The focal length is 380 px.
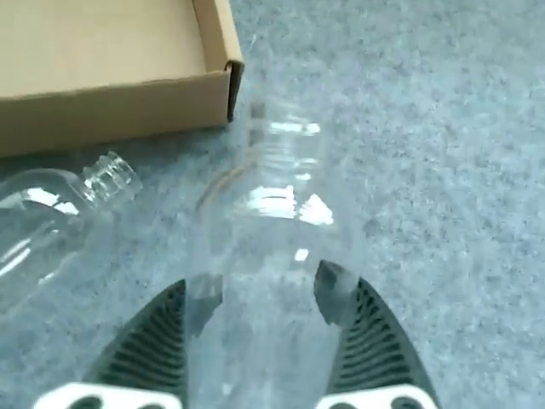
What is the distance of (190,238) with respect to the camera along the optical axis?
0.158m

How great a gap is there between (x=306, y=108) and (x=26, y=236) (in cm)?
13.3

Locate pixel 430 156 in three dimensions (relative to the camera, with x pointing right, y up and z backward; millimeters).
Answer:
(75, 25, -195)

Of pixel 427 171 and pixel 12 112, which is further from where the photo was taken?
pixel 427 171

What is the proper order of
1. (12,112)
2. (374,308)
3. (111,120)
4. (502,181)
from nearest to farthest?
(374,308) → (12,112) → (111,120) → (502,181)

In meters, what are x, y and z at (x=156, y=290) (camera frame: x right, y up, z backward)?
(-0.049, -0.034, -0.151)

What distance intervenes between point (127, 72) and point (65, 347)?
0.396 feet

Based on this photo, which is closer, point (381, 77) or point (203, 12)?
point (203, 12)

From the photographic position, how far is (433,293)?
0.559 ft

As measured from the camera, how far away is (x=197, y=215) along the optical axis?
16.1cm

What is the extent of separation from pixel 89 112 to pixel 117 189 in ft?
0.109

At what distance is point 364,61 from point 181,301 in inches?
6.37

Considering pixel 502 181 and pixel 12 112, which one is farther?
pixel 502 181

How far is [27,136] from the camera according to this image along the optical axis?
148 millimetres

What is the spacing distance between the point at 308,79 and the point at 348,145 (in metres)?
0.041

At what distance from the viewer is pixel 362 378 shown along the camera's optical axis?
0.084 metres

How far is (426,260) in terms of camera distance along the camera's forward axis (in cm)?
17.5

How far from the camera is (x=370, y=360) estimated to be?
0.089 m

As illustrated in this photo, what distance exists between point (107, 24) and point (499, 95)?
0.693 ft

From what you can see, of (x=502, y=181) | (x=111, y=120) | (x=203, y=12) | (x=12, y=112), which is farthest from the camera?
(x=502, y=181)

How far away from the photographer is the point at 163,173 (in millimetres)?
168

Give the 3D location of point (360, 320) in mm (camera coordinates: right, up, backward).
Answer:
(21, -31, -102)

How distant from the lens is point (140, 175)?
16.5 centimetres
